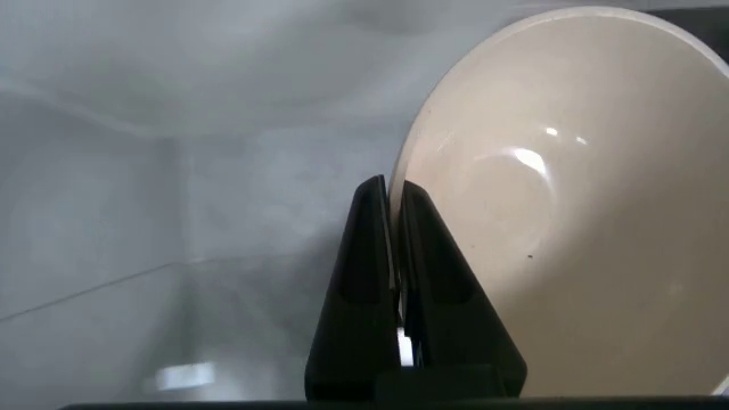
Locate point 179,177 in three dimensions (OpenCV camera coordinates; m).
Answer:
(-0.323, -0.057, 0.651)

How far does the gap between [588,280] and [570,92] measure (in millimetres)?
86

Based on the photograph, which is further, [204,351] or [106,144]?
[204,351]

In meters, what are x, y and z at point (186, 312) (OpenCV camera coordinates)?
(-0.320, 0.188, 0.670)

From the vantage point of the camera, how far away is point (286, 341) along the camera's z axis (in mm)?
689

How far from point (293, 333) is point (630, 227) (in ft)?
2.037

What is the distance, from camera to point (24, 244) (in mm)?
357

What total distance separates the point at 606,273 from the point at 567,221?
28mm

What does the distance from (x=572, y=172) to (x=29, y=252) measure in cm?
47.1

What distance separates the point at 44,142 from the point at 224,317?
1.359 feet

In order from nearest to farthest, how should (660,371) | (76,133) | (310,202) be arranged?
(660,371) → (76,133) → (310,202)

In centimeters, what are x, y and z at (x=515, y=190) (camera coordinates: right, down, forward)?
(7.2, -0.9, 17.5)

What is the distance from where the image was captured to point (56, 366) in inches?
15.58

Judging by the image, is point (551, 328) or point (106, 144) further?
point (106, 144)

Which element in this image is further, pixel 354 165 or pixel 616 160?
pixel 354 165

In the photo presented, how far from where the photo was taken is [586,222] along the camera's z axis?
174 mm

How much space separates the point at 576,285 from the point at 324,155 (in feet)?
1.787

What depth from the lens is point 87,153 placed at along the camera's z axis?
17.07 inches

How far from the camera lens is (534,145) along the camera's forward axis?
0.565 feet

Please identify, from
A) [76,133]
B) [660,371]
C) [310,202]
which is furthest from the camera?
[310,202]

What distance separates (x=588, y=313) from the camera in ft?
0.540

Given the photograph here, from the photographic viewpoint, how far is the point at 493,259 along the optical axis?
17.3 centimetres

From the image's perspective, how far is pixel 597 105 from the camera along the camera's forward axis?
15.7cm
